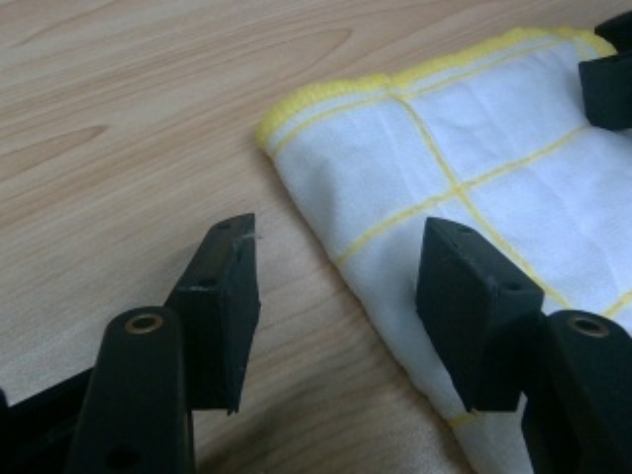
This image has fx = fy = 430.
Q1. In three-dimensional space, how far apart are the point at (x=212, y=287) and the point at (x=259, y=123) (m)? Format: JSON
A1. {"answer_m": 0.075}

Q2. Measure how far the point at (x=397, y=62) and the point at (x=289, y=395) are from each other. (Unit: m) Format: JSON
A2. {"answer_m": 0.126}

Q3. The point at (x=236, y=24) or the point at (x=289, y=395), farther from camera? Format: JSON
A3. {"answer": "point at (x=236, y=24)"}

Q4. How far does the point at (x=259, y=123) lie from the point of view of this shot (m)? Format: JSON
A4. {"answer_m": 0.130}

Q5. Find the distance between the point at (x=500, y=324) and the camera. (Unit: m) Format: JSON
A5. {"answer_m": 0.070}

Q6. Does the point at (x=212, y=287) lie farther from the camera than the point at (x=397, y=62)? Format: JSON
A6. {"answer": false}

